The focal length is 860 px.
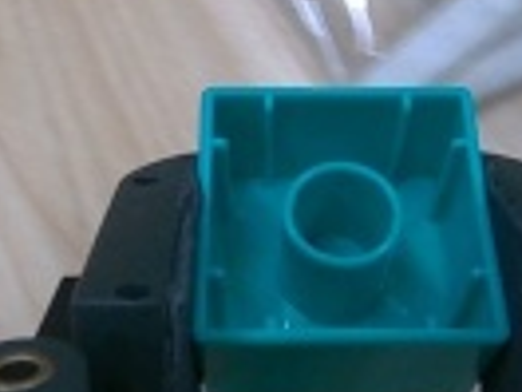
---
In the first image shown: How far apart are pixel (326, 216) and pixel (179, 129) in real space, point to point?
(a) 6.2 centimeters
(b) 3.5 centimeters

a

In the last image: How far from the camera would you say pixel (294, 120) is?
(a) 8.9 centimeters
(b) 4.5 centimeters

a

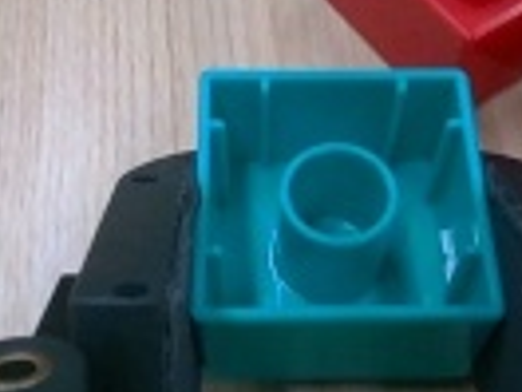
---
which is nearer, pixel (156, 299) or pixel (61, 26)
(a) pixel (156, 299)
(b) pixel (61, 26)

a

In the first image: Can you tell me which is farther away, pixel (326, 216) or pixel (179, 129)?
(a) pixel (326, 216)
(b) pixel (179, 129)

b

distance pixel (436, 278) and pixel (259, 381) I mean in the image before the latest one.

2.1 centimeters

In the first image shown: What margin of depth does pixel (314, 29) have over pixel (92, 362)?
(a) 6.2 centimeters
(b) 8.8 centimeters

b

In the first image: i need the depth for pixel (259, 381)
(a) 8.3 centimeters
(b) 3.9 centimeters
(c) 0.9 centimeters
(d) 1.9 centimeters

a

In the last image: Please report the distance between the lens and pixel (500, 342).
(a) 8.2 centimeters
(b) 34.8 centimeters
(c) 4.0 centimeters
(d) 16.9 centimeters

a

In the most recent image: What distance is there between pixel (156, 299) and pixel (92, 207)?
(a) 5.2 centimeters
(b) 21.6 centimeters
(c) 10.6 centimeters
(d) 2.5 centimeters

a

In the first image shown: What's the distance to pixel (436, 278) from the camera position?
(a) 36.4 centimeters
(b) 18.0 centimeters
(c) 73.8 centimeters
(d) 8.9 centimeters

d

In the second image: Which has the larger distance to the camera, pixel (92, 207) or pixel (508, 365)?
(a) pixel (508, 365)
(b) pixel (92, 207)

b

